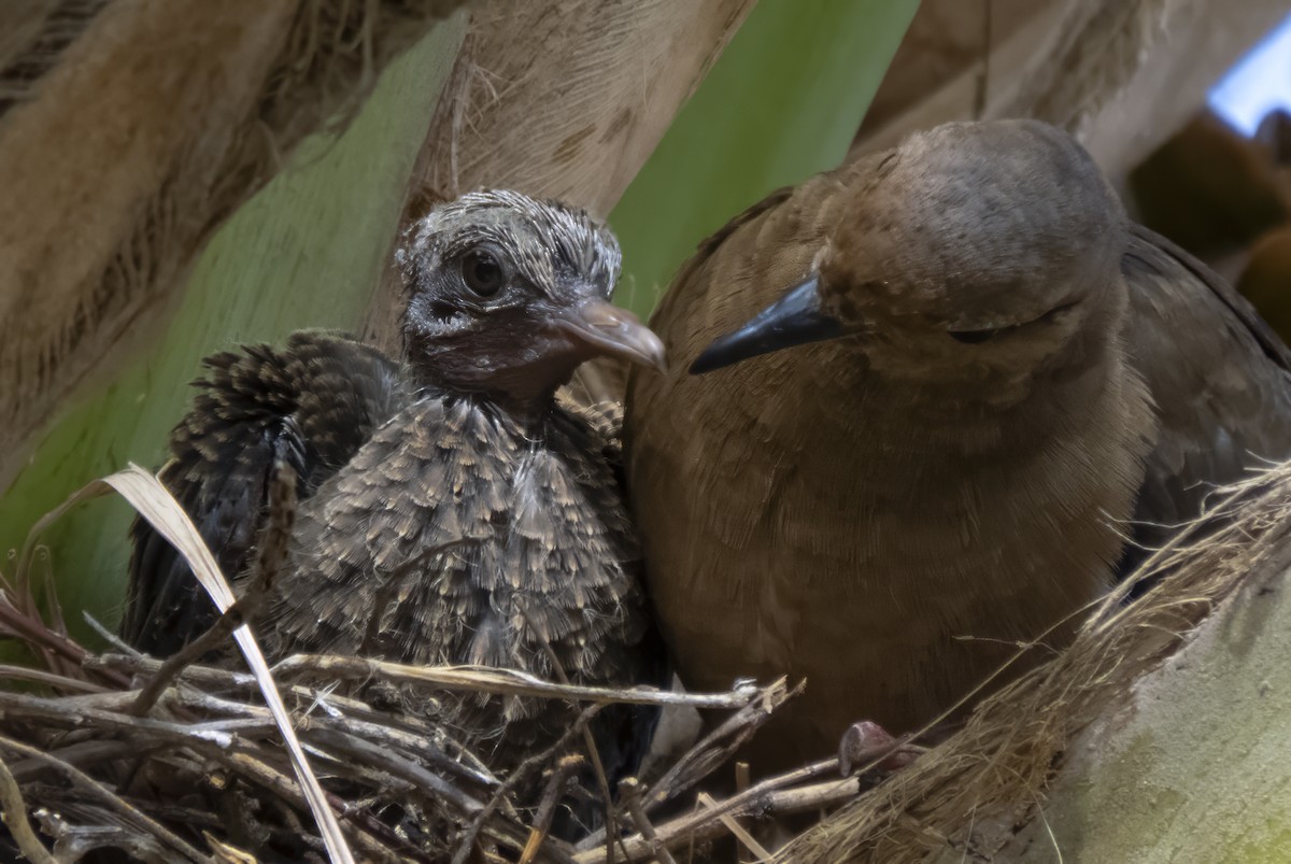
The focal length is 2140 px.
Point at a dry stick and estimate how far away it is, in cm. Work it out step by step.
Location: (506, 681)
Edge pixels: (278, 665), (747, 704)
Span in pixels = √((747 - 278)² + (704 - 665)²) = 471 px
Actual span ≈ 5.0 cm
Distance from the camera = focal length · actual span / span in pixels = 2140 · 5.0 / 471 = 22.7 cm
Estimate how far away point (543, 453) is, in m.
0.276
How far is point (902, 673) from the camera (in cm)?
26.8
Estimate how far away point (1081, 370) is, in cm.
26.4
